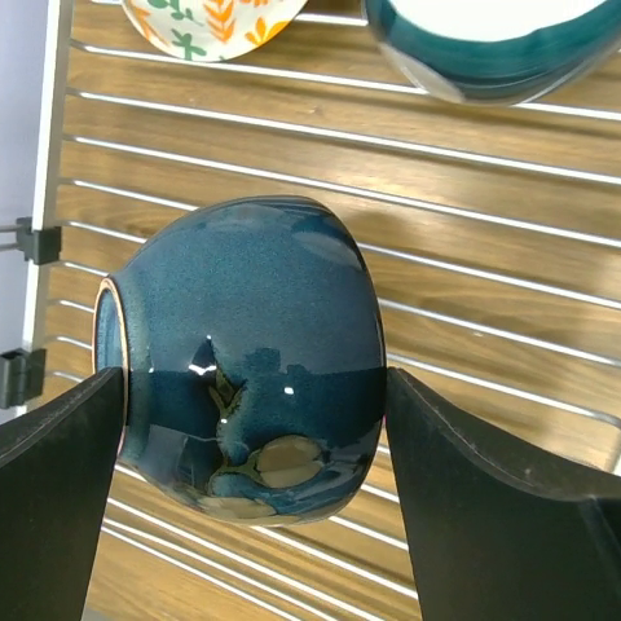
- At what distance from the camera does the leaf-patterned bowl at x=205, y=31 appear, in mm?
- 226 millimeters
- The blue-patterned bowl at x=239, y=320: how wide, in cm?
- 7.1 centimeters
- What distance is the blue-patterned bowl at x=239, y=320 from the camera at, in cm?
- 13.2 centimeters
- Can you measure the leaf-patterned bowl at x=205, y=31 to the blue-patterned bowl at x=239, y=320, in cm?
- 16.1 centimeters
